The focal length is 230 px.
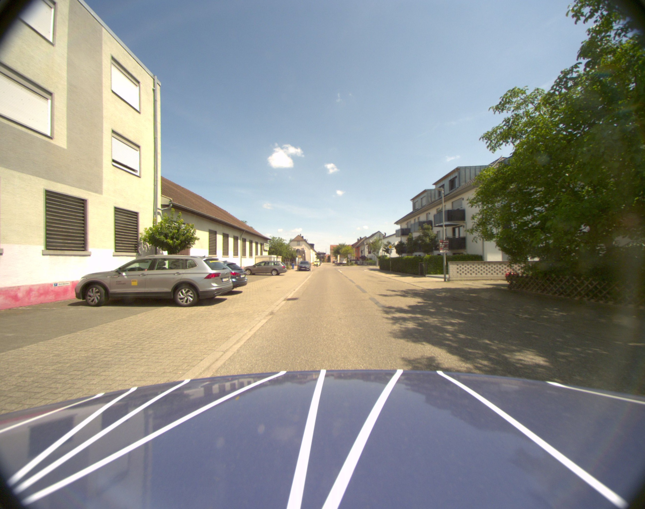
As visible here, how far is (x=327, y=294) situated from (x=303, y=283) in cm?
526

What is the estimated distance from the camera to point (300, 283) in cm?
1580

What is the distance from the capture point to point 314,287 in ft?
45.4

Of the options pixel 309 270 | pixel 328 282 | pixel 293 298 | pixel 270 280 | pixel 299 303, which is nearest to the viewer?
pixel 299 303

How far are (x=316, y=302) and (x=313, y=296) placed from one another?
1601 mm

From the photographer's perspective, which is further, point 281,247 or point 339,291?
point 281,247

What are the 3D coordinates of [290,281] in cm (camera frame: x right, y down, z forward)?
(-251, 188, 1709)

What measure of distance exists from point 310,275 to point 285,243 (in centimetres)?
2133

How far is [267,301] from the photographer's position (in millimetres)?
9344

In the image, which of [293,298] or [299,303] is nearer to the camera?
[299,303]

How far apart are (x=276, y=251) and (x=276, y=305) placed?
3620 cm

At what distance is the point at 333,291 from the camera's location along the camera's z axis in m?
12.5

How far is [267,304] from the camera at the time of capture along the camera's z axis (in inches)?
347

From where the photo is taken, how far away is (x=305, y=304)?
860 centimetres

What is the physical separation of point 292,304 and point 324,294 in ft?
7.20

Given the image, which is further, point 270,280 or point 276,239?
point 276,239

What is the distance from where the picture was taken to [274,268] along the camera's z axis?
2326 cm

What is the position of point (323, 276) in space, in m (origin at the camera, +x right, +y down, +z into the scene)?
(-0.01, 1.94, 21.99)

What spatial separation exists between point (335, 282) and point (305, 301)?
27.6 ft

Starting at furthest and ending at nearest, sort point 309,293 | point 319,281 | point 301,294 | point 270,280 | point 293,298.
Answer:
point 270,280 > point 319,281 > point 309,293 > point 301,294 > point 293,298

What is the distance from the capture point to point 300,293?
457 inches

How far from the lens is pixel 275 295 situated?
10786 mm

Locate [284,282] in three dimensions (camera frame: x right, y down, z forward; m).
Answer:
(-2.84, 1.87, 16.34)
